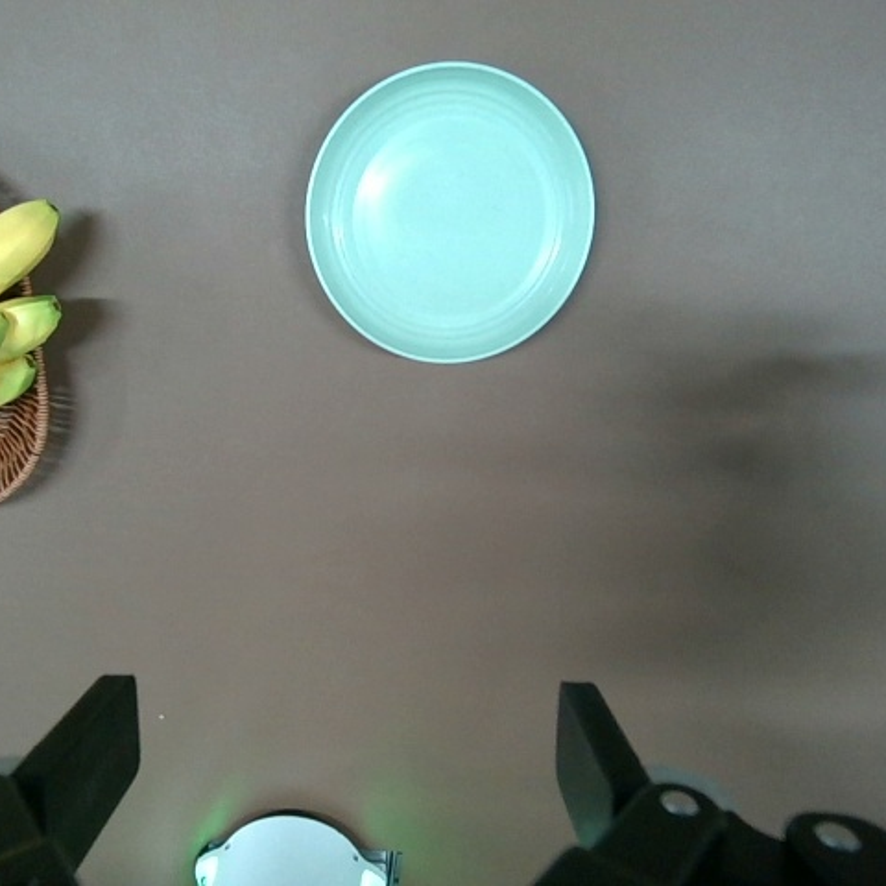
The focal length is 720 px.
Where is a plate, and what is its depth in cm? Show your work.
Pixel: (451, 179)
Edge pixels: (345, 317), (555, 107)
Size in the image = √((555 − 345)² + (317 − 107)²) = 297 px
True size ≈ 19.9 cm
Distance from the camera = focal length × true size / size in the image = 720 × 19.9 / 297 = 48.2 cm
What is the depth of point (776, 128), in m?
0.492
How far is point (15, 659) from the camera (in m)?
0.646
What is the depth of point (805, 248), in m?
0.516
